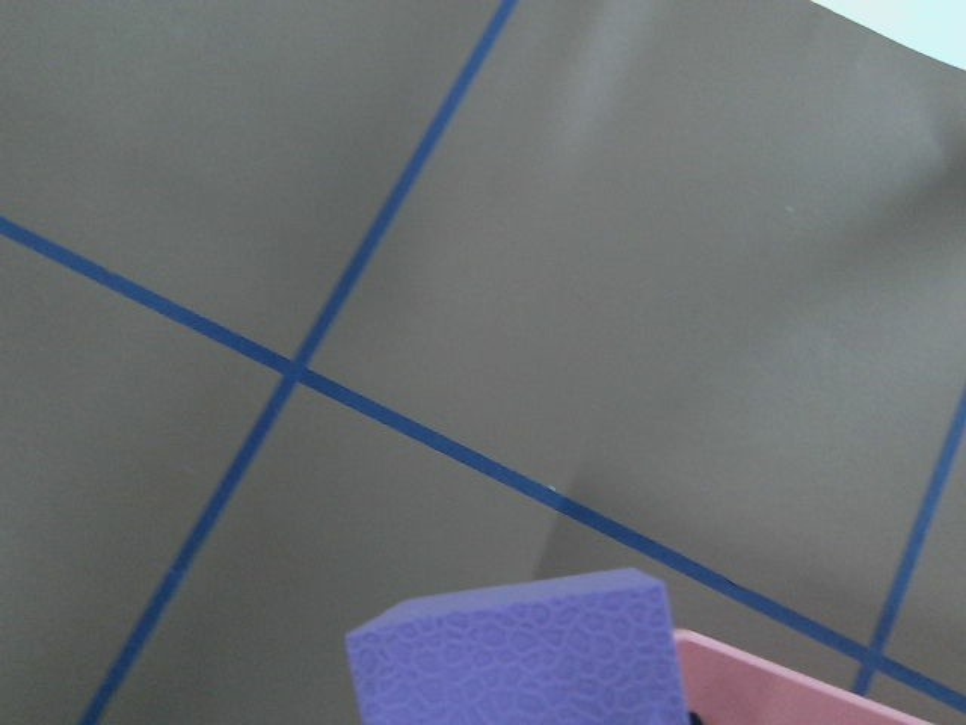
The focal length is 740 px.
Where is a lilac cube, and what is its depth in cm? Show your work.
Pixel: (575, 650)
Edge pixels: (347, 647), (673, 647)
Apparent span = 673 − 347 = 326 px
True span ≈ 6.0 cm
Depth = focal length × true span / apparent span = 740 × 6.0 / 326 = 13.6 cm
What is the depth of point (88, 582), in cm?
41.5
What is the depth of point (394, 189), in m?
0.466
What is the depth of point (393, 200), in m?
0.465
